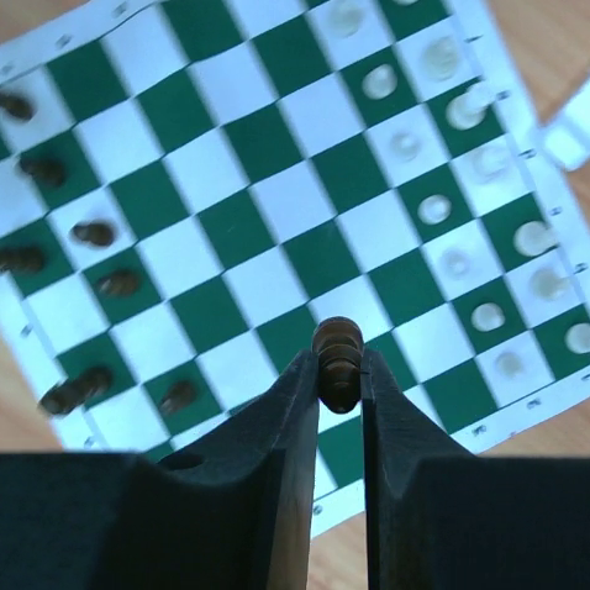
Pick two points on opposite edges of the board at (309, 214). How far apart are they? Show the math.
True span ≈ 33.5 cm
Endpoints: (15, 356), (533, 108)
Span in the image = √((533 − 15)² + (356 − 108)²) = 574 px
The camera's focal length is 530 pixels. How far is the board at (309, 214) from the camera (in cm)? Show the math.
Distance = focal length × true span ÷ span in the image = 530 × 33.5 ÷ 574 = 30.9 cm
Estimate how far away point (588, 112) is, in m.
0.293
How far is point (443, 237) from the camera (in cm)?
31.3
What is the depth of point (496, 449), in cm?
32.6
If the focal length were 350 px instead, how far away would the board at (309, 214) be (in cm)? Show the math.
Distance = focal length × true span ÷ span in the image = 350 × 33.5 ÷ 574 = 20.4 cm
